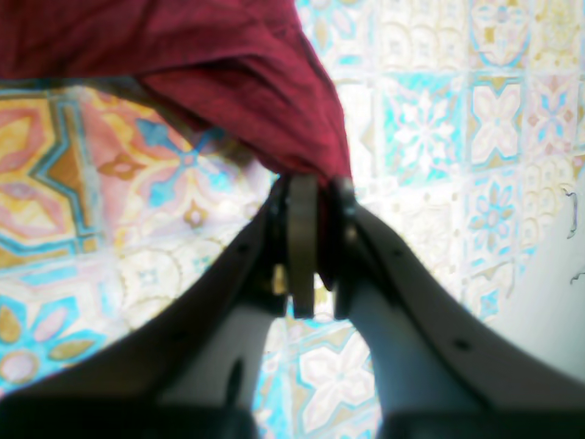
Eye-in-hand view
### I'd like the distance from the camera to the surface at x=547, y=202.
The camera is 340 millimetres from the surface at x=547, y=202.

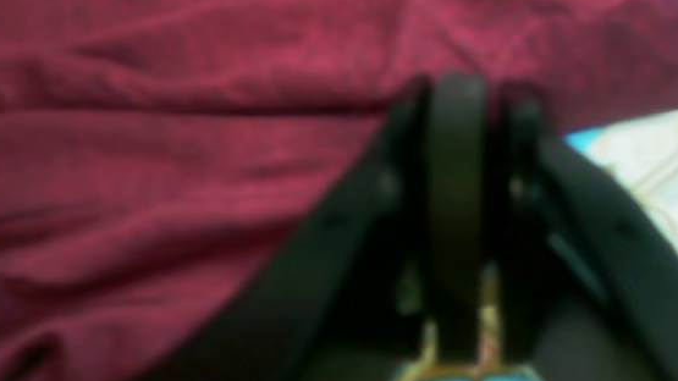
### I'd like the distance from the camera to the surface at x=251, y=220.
The camera is 172 millimetres from the surface at x=251, y=220.

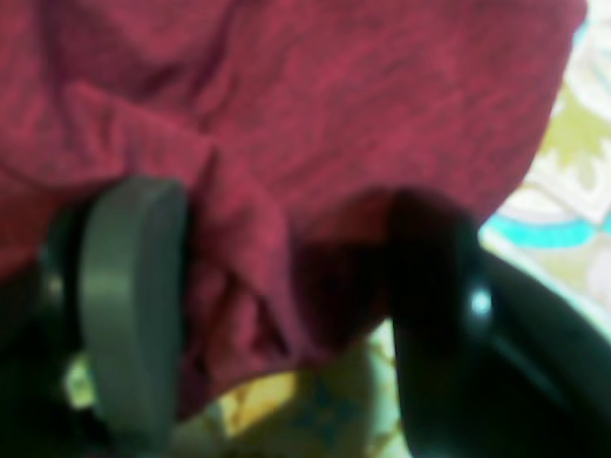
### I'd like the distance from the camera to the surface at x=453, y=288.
The camera is 80 millimetres from the surface at x=453, y=288.

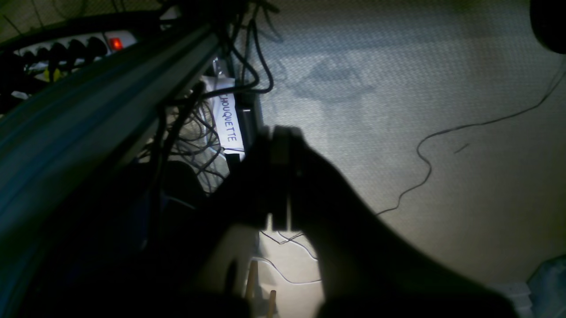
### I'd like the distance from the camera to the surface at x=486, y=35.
The camera is 535 millimetres from the surface at x=486, y=35.

